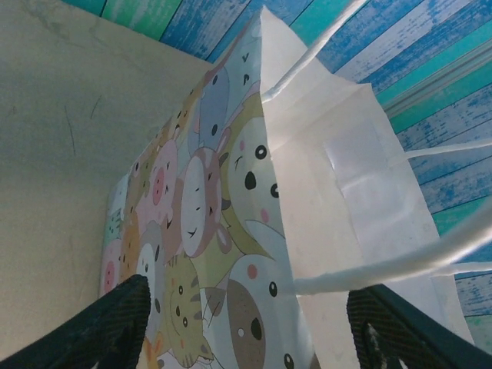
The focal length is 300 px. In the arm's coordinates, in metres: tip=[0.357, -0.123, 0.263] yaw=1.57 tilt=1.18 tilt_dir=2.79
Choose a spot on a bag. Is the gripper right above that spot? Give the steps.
Bag: at (251, 196)
Spot straight below the gripper: (68, 347)
Error right in the image ≈ -0.002 m
Error up in the image ≈ 0.031 m
Image right, in the arm's axes = (cos(yaw), sin(yaw)) = (cos(1.57), sin(1.57)) = (0.001, 1.000)
Image up, in the arm's axes = (-sin(yaw), cos(yaw)) = (-1.000, 0.001)
Move = error right × image right + error up × image up = -0.002 × (0.001, 1.000) + 0.031 × (-1.000, 0.001) = (-0.031, -0.002) m
New position = tip + move = (0.357, -0.123) + (-0.031, -0.002) = (0.326, -0.125) m
Length of the move = √((-0.031)² + (-0.002)²) = 0.031 m
Lined up (within 0.02 m)? 0.031 ≥ 0.02, so no
